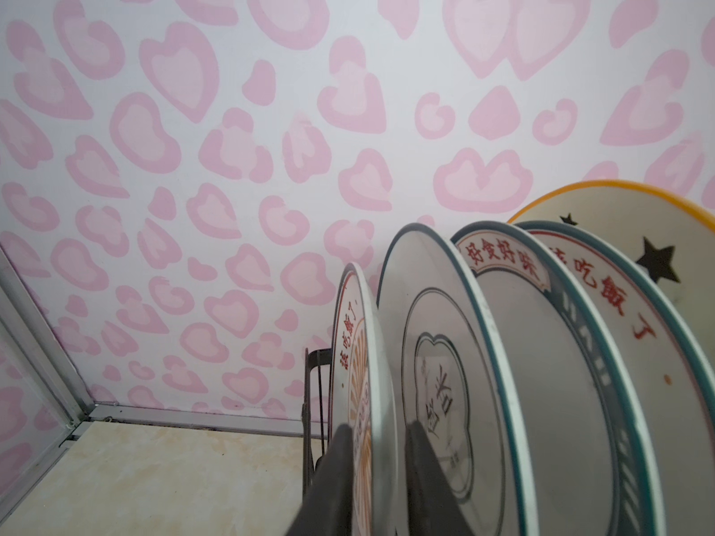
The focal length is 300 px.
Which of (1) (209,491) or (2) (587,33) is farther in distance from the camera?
(1) (209,491)

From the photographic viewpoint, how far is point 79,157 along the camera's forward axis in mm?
347

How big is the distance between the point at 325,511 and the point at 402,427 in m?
0.165

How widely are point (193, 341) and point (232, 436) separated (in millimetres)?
150

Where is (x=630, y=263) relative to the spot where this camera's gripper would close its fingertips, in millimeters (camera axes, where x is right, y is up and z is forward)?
(106, 53, 20)

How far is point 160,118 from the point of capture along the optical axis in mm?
320

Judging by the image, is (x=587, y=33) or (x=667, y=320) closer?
(x=667, y=320)

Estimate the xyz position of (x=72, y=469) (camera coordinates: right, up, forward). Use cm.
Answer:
(-39.2, -26.0, 43.9)

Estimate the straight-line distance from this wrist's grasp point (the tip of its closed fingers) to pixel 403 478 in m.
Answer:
0.044

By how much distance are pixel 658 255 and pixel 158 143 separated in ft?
1.362

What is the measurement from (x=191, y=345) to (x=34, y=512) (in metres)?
0.245

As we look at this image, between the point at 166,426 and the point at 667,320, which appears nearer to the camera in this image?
the point at 667,320

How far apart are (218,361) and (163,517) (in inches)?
7.11

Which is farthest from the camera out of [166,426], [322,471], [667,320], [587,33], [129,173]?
[166,426]

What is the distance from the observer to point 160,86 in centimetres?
30.7

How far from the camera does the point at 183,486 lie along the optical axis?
415mm

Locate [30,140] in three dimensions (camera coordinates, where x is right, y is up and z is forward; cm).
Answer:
(-34.6, 12.8, 34.3)

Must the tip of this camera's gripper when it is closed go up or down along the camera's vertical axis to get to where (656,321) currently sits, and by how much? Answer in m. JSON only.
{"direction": "up", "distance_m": 0.032}

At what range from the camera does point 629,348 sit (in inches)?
4.96

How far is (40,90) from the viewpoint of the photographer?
0.319m

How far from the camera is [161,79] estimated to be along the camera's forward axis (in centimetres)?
30.4

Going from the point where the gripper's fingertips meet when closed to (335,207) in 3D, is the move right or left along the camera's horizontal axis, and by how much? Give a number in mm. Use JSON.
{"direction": "left", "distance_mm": 28}

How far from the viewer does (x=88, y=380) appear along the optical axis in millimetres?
524

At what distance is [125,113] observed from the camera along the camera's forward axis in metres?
0.321

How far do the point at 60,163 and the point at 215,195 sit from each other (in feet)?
0.550

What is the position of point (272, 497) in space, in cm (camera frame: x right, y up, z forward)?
(-11.0, -28.3, 40.0)

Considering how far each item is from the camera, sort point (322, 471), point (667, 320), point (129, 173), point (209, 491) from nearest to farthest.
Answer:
1. point (322, 471)
2. point (667, 320)
3. point (129, 173)
4. point (209, 491)
